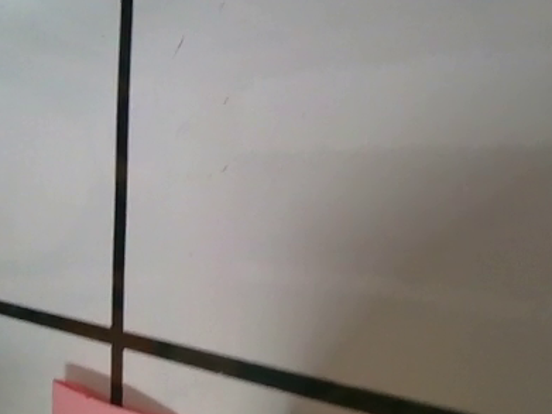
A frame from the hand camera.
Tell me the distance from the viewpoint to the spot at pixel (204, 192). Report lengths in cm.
Approx. 10.5 cm.
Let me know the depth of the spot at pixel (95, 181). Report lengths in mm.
Approx. 122 mm.
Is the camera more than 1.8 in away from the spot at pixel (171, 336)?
Yes.
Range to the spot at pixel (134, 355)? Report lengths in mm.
Approx. 114 mm.
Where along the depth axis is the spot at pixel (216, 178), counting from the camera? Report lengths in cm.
Approx. 10.3 cm.
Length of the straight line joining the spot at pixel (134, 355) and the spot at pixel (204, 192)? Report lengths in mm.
Approx. 38 mm.
